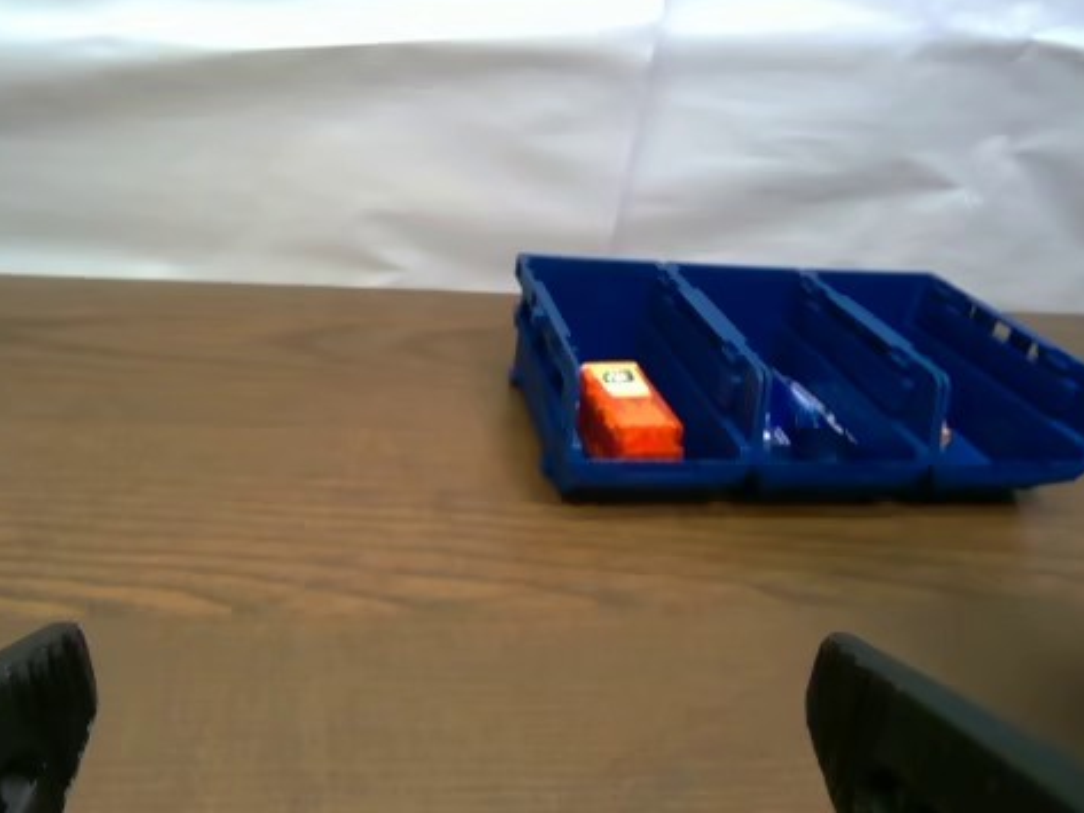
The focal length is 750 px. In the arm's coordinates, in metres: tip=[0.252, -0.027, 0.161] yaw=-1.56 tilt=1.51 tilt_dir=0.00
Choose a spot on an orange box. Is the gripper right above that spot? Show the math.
Orange box: at (631, 431)
Going straight down, the gripper lands: below the picture
Offset right in the picture ~ 0.096 m
Offset up in the picture ~ 0.267 m
Picture right, in the arm's axes = (cos(yaw), sin(yaw)) = (cos(-1.56), sin(-1.56)) = (0.011, -1.000)
Picture up, in the arm's axes = (-sin(yaw), cos(yaw)) = (1.000, 0.011)
Move = offset right * picture right + offset up * picture up = 0.096 * (0.011, -1.000) + 0.267 * (1.000, 0.011) = (0.268, -0.093) m
New position = tip + move = (0.252, -0.027) + (0.268, -0.093) = (0.520, -0.120) m
Length of the move = sqrt(0.268**2 + (-0.093)**2) = 0.284 m
Lined up (within 0.02 m)? 0.284 >= 0.02, so no
